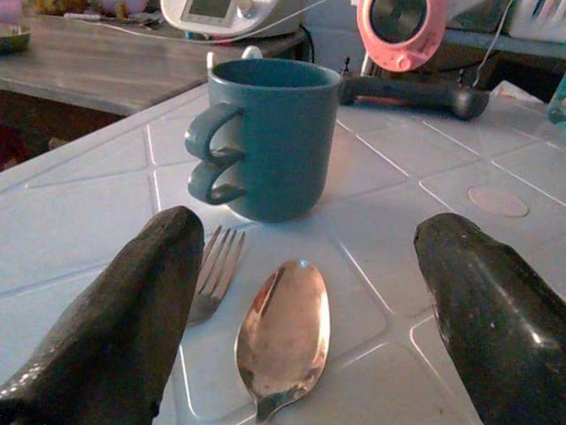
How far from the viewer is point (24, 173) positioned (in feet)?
0.877

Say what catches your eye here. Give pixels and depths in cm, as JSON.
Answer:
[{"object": "spoon", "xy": [285, 335], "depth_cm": 15.9}]

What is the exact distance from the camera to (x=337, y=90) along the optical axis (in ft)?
0.668

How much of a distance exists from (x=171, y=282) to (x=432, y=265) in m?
0.064

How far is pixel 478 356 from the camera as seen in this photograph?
0.235 ft

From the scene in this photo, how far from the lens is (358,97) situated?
0.483 meters

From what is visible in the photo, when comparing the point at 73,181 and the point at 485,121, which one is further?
the point at 485,121

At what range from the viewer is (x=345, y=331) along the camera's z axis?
168mm

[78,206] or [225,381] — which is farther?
[78,206]

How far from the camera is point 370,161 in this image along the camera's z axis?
328 mm

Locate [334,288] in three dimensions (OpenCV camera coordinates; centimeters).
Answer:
(2.7, 4.3, 19.0)

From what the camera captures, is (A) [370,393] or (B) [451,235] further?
(A) [370,393]

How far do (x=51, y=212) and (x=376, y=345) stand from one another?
8.29 inches

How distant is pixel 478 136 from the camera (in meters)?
0.407

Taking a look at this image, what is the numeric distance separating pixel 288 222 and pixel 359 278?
6.1 centimetres

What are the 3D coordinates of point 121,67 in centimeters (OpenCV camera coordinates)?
(-24.6, -21.2, 54.1)

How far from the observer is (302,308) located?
0.561 feet

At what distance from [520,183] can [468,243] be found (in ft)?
0.965
